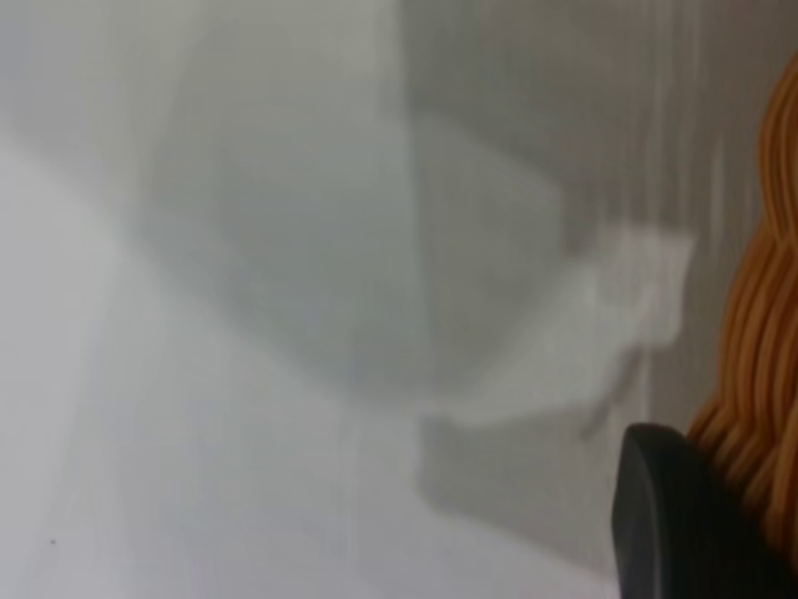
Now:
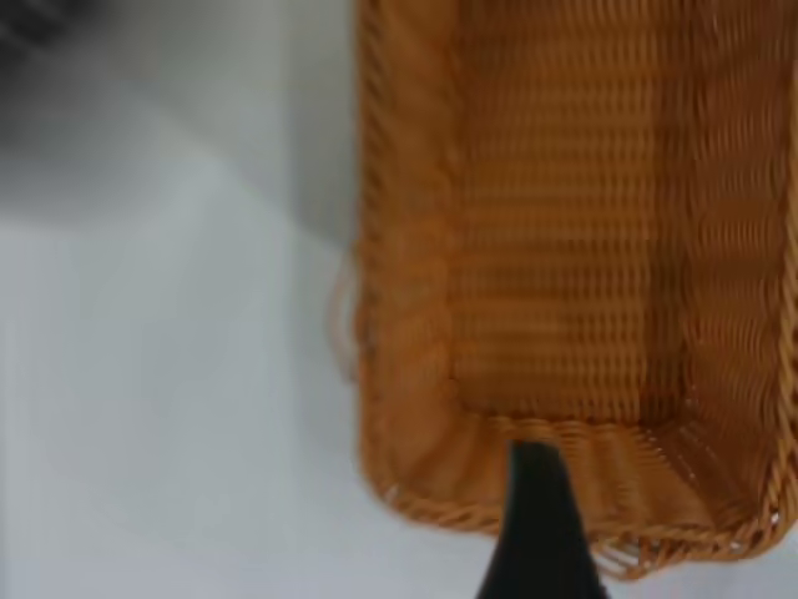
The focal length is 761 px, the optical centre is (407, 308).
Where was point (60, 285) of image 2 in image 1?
out of view
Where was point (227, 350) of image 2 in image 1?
[175, 574]
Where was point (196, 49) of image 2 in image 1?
out of view
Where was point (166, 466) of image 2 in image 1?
out of view
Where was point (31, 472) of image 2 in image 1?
out of view
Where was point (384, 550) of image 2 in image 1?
out of view
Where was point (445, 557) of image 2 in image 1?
out of view
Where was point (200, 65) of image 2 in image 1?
out of view
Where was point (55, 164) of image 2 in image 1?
out of view
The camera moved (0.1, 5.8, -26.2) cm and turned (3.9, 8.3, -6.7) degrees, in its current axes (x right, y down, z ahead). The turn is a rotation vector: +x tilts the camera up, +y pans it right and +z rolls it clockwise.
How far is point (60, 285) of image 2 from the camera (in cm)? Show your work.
In image 1: out of view, so can't triangulate
Depth ~ 48.9 cm
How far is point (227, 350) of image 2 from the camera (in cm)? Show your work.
In image 1: (175, 574)
Lens distortion: small
With the camera's turn undone = (175, 574) rotated by (-3.9, -8.3, 6.7) degrees = (4, 614)
Parallax in y = 614 - 350 = 264 px
Pixels from centre = 614 - 308 = 306 px
Depth = (focal length * move down - pixels from centre * move ahead) / parallax = (761 * 5.8 - 306 * (-26.2)) / 264 = (4413.8 - (-8017.2)) / 264 = 12431 / 264 = 47.1 cm
